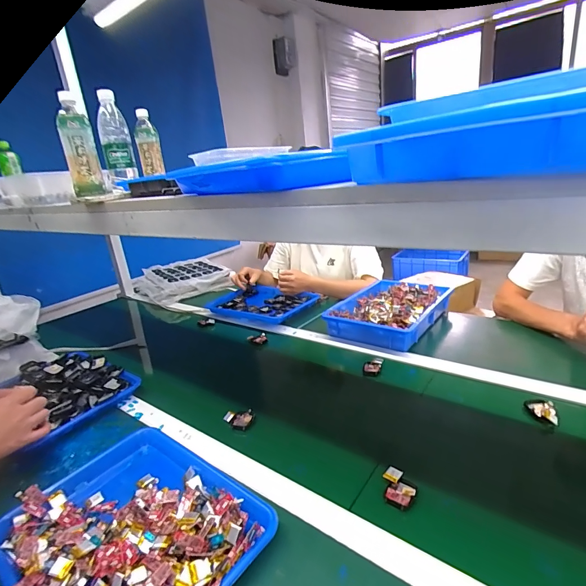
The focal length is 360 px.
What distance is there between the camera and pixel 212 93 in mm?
2037

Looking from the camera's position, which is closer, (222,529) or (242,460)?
(222,529)

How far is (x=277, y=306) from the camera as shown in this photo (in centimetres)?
113.4

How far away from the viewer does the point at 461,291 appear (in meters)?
2.402

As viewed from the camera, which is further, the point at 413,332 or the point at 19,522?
the point at 413,332

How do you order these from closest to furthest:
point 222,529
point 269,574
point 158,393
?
1. point 269,574
2. point 222,529
3. point 158,393

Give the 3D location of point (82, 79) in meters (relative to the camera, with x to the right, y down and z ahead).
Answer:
(-0.719, -0.730, 1.228)

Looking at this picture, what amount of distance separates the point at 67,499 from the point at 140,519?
157mm

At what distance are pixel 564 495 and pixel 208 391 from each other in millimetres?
889

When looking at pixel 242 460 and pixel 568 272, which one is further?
pixel 568 272

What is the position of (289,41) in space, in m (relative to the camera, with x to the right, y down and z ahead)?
(-0.021, -1.708, 2.441)

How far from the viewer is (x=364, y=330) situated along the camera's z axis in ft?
2.885

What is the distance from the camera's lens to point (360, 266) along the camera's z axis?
3.966 feet

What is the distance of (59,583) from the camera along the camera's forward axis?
0.406 meters

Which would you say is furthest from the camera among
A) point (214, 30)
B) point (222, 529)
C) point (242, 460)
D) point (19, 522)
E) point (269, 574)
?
point (214, 30)

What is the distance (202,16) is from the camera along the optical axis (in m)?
1.927

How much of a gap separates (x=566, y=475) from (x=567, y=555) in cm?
56.9

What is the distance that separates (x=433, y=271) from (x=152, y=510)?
247.6 cm

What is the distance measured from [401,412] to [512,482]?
1.152 ft

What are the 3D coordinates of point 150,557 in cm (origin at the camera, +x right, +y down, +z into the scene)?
(-16.7, 31.0, 42.1)

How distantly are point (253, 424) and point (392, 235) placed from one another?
0.470 m

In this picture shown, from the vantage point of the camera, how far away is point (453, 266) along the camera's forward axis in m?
2.592

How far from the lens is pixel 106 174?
77.9 cm
